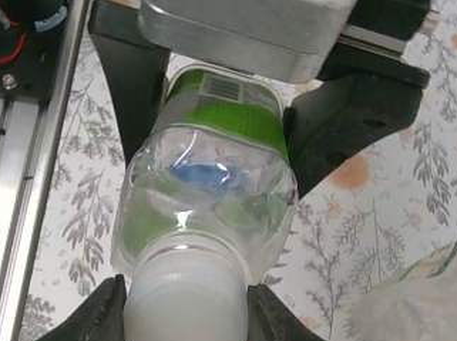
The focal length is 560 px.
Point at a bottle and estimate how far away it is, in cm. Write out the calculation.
Position in the image: (209, 189)
Opposite edges: (120, 203), (282, 245)
Span in the image = sqrt((282 - 120)^2 + (245 - 203)^2) = 167 px
Real span ≈ 5.6 cm
Distance from the camera = focal length * real span / span in the image = 560 * 5.6 / 167 = 18.8 cm
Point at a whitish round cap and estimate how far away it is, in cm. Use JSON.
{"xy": [184, 314], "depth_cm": 13.7}
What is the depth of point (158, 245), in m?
0.157
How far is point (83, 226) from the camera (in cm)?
45.5
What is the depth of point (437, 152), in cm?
53.2
